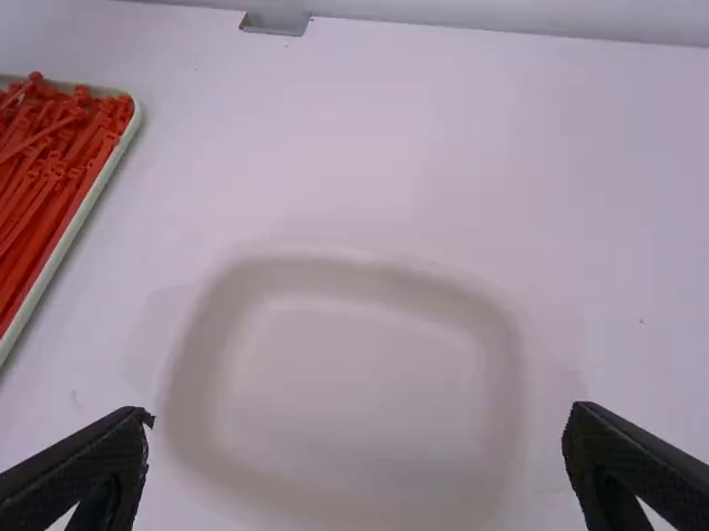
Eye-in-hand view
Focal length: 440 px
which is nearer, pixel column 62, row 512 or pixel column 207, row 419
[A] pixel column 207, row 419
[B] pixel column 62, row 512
[B] pixel column 62, row 512
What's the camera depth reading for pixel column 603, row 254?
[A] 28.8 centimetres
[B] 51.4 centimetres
[A] 28.8 centimetres
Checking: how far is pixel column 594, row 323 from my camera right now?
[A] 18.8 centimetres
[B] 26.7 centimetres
[B] 26.7 centimetres
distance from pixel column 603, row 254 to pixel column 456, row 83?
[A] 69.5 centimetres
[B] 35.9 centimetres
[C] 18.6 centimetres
[C] 18.6 centimetres
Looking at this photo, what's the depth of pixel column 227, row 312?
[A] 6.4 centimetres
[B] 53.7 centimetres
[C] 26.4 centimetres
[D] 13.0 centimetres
[C] 26.4 centimetres
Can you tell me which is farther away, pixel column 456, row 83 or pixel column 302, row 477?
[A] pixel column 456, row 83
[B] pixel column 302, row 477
[A] pixel column 456, row 83
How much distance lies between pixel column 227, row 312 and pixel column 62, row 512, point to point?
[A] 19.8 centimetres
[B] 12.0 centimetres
[A] 19.8 centimetres
